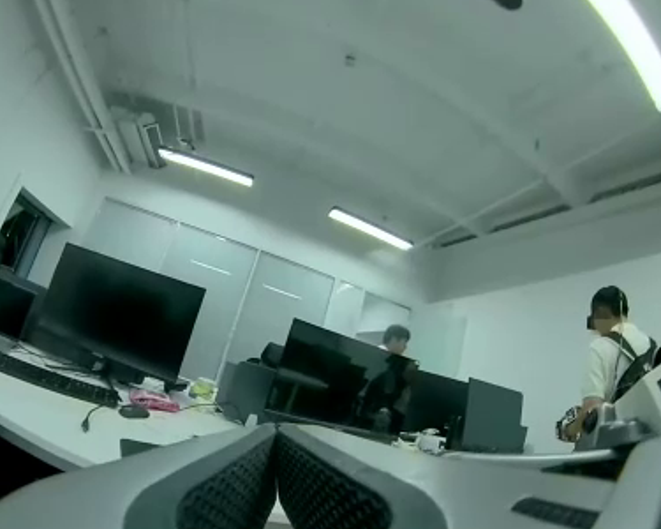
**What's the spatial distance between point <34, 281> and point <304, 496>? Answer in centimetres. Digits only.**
425

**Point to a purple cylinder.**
No purple cylinder visible.

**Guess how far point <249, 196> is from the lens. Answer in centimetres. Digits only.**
367

